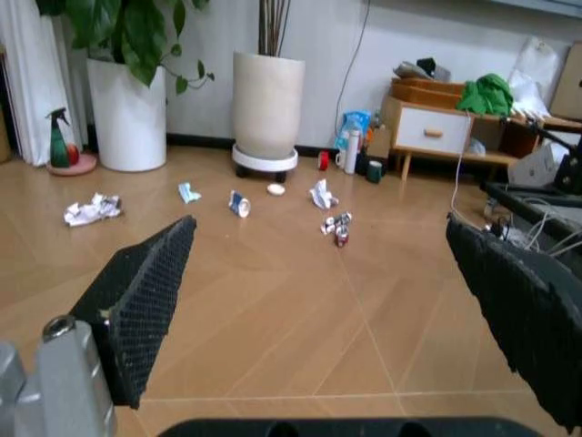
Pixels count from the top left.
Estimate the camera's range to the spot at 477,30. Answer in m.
about 2.07 m
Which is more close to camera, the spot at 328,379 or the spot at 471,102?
the spot at 328,379
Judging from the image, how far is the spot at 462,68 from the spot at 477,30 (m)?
about 0.21 m
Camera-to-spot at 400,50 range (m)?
about 2.05 m
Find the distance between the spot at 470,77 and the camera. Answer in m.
about 2.16 m
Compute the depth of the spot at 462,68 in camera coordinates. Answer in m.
about 2.13 m
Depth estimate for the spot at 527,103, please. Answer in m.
about 2.11 m
